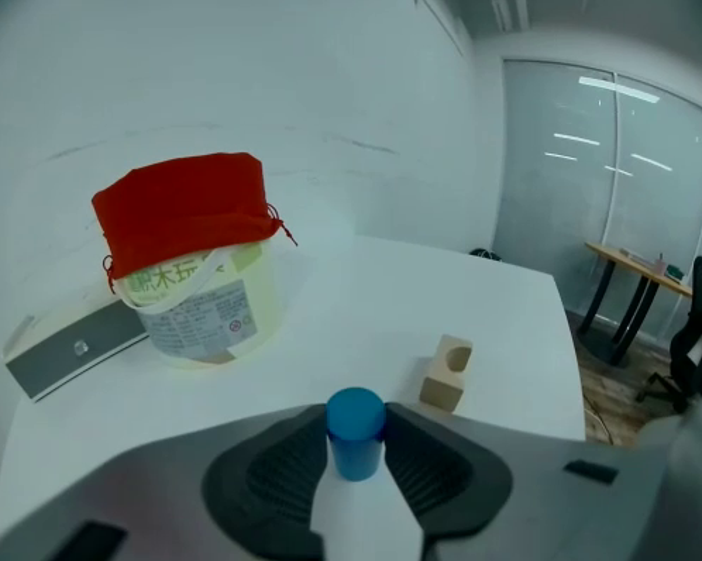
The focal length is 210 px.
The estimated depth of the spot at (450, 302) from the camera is 288 millimetres.
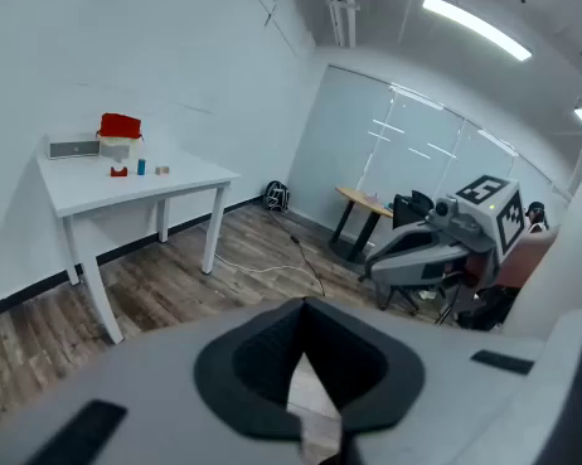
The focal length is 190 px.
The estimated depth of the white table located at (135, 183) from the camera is 545 millimetres.
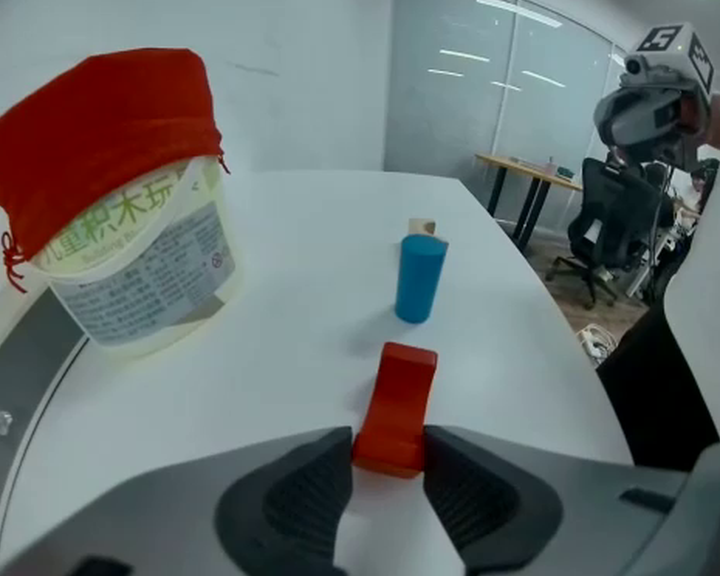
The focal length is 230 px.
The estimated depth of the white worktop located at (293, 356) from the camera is 148 millimetres.
